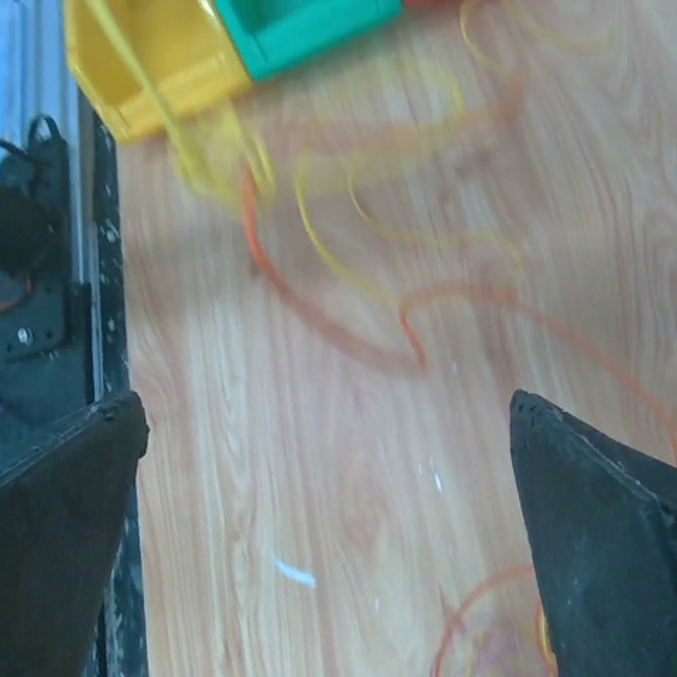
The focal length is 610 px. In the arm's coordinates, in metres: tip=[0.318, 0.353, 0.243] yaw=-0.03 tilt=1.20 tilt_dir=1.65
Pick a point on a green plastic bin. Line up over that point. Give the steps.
Green plastic bin: pixel (278, 28)
Where the gripper would land: (449, 475)
Offset right in the picture ≈ -0.096 m
Offset up in the picture ≈ 0.312 m
Picture right, in the arm's axes = (cos(yaw), sin(yaw)) = (cos(-0.03), sin(-0.03)) = (1.000, -0.030)
Picture up, in the arm's axes = (-sin(yaw), cos(yaw)) = (0.030, 1.000)
Move = offset right × picture right + offset up × picture up = -0.096 × (1.000, -0.030) + 0.312 × (0.030, 1.000) = (-0.087, 0.315) m
New position = tip + move = (0.318, 0.353) + (-0.087, 0.315) = (0.231, 0.668) m
Length of the move = √((-0.087)² + 0.315²) = 0.327 m
Lined up before moving (within 0.02 m)? 0.327 ≥ 0.02, so no
